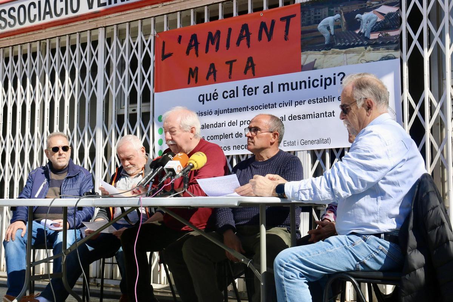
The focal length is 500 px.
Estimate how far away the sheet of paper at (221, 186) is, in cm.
240.0
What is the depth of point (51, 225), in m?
3.760
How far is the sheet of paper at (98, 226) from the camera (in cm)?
316.4
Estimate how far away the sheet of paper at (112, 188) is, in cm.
285.7
